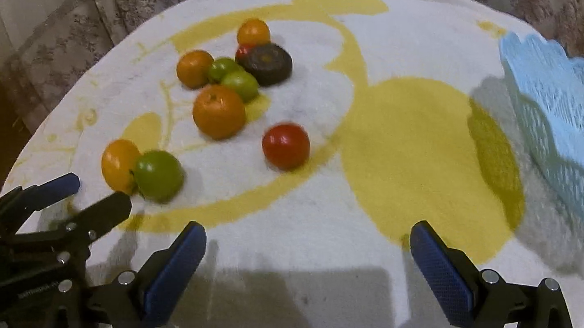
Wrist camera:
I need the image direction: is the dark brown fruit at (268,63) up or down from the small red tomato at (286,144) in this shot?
up
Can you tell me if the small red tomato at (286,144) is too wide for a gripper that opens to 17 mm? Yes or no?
yes
